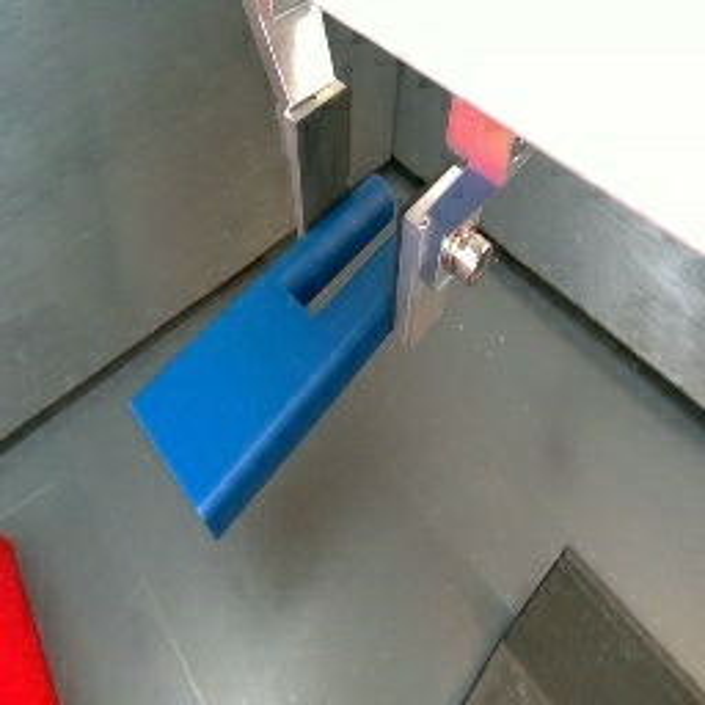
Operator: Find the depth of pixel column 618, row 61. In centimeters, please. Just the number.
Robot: 5.6
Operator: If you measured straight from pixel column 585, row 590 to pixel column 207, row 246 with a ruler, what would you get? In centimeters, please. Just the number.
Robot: 22.8
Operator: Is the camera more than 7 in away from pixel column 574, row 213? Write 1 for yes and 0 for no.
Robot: 1
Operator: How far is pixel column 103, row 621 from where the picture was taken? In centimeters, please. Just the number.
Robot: 18.2
